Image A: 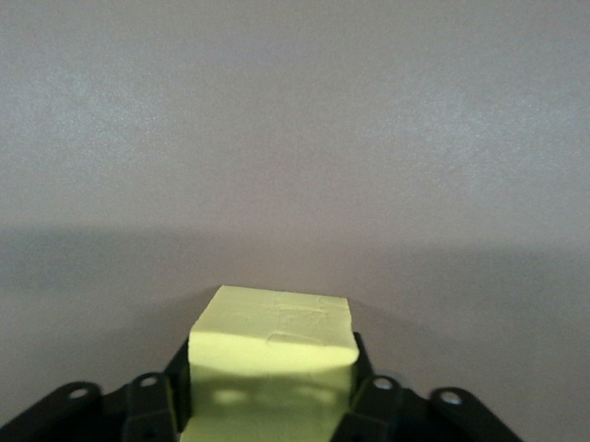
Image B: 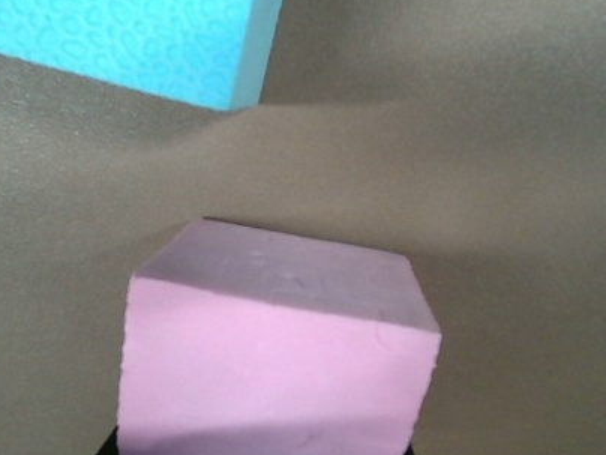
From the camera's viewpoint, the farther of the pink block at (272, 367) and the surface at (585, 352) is the surface at (585, 352).
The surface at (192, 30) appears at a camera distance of 4.1 inches.
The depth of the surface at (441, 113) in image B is 6.4 inches.
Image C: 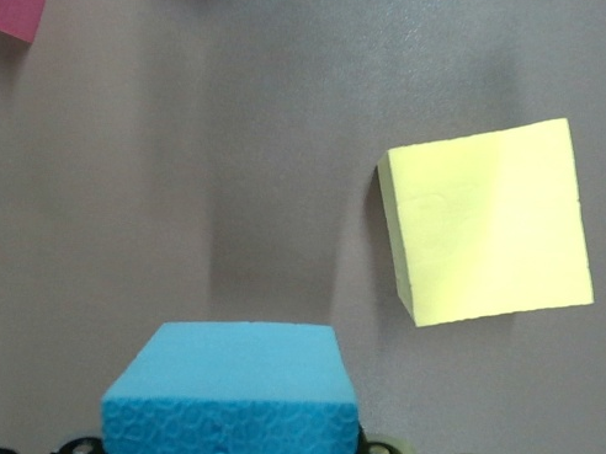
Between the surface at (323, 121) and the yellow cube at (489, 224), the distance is 3.8 inches.
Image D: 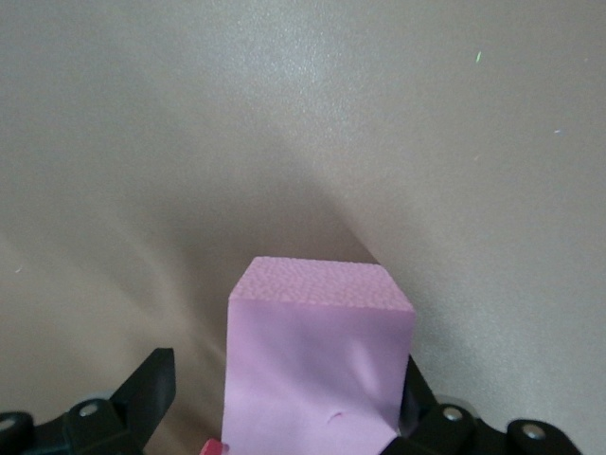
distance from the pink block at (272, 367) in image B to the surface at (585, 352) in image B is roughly 4.3 inches
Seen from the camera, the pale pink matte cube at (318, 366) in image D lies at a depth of 4.7 inches.
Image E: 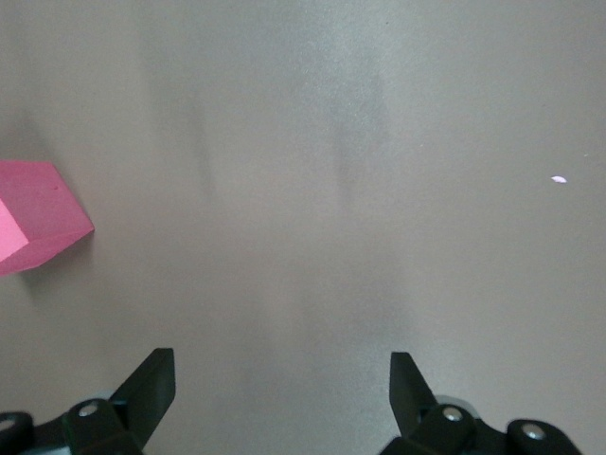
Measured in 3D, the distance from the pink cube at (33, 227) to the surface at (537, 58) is 13.4 inches.
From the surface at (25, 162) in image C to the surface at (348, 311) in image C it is 7.3 inches.
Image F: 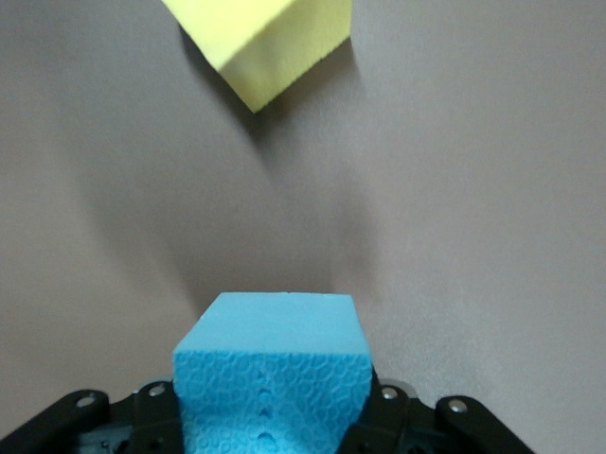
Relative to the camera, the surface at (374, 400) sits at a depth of 4.3 inches.
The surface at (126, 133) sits 7.4 inches from the camera.
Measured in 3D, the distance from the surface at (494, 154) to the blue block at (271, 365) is 5.7 inches.
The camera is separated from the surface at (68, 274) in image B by 7.0 inches.
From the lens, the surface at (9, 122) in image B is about 6.6 inches away.
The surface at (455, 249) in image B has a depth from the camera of 6.8 inches.
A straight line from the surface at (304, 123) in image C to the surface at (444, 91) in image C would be 2.6 inches long.
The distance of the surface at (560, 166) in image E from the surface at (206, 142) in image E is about 9.5 inches.
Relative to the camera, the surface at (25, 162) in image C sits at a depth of 9.6 inches.
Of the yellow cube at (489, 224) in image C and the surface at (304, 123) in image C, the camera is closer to the yellow cube at (489, 224) in image C.
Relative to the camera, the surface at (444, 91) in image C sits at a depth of 8.8 inches.
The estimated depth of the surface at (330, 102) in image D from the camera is 6.4 inches.
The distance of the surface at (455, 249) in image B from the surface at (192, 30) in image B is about 4.1 inches.
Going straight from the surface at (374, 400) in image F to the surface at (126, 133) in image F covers 6.7 inches.
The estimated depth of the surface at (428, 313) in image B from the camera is 5.1 inches.
